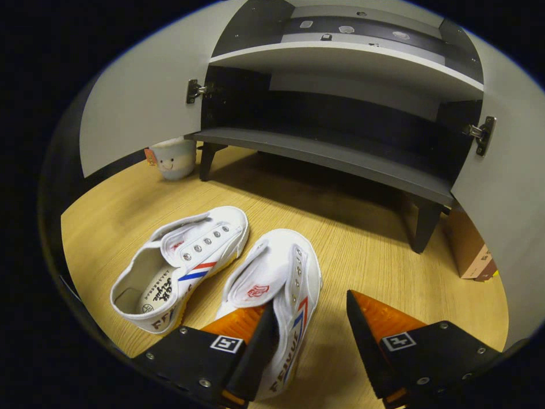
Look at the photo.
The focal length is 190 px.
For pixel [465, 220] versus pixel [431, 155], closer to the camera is pixel [465, 220].
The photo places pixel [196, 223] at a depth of twenty-one centimetres.
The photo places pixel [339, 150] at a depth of twenty-six centimetres.
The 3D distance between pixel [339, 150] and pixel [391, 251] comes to twenty centimetres.
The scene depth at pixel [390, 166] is twenty-two centimetres.
